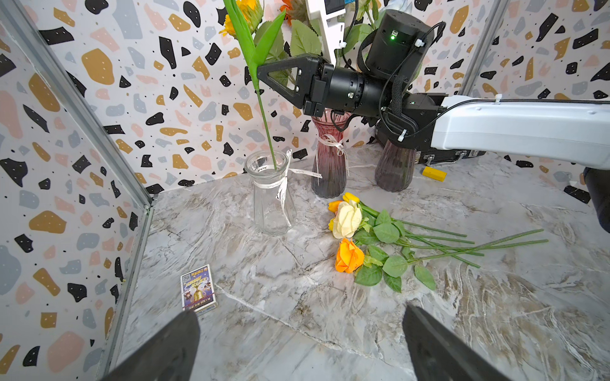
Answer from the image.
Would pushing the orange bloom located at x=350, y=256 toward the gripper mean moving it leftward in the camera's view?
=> yes
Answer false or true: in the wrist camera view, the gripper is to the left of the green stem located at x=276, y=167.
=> false
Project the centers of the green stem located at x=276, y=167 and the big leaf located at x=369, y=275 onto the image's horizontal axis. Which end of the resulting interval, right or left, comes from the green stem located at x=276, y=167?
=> left
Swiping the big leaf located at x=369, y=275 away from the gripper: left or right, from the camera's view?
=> right
